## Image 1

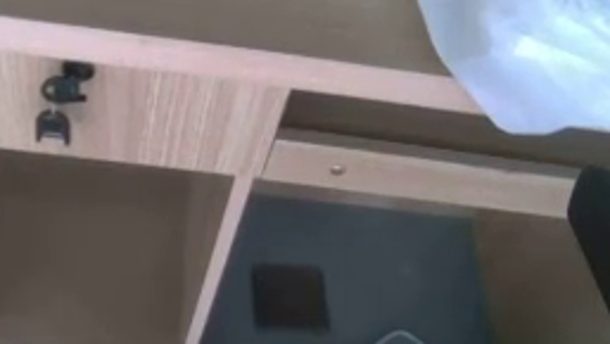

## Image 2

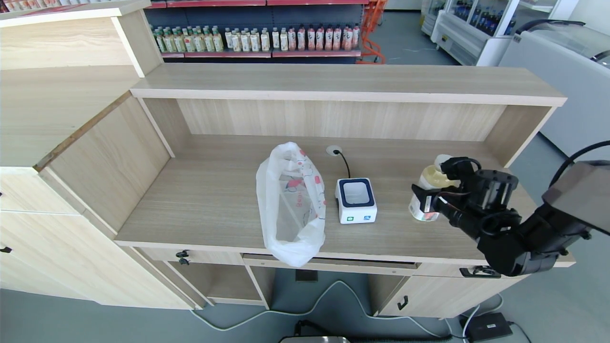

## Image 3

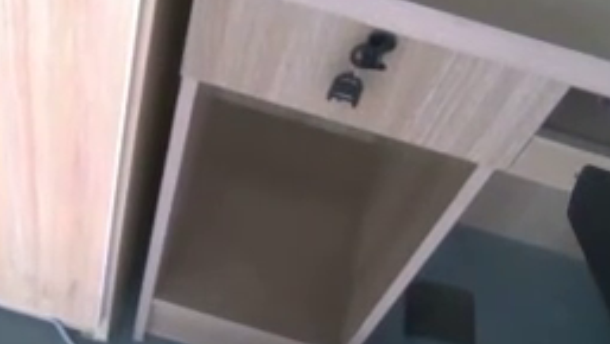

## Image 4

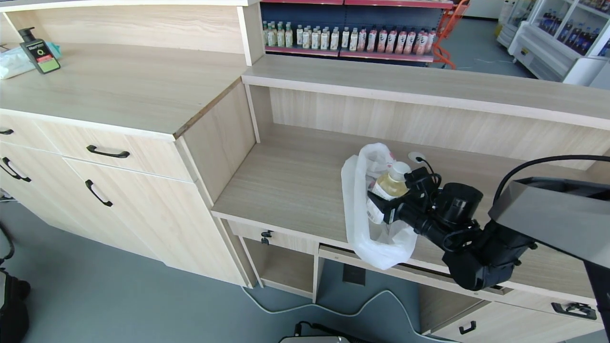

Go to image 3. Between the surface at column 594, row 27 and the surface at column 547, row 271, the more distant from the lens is the surface at column 547, row 271.
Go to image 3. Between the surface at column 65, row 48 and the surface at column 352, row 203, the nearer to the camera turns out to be the surface at column 65, row 48.
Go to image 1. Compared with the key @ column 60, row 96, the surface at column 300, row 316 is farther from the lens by 66 cm.
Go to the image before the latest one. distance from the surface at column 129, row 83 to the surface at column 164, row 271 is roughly 41 cm
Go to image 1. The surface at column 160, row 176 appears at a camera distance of 112 cm.
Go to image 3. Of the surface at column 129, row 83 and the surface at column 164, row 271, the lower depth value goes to the surface at column 129, row 83.
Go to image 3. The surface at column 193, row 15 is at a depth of 61 cm.
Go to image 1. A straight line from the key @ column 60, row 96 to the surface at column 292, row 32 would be 16 cm long.
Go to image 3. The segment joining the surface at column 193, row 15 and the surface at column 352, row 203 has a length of 63 cm.
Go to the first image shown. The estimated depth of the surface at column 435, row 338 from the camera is 121 cm.
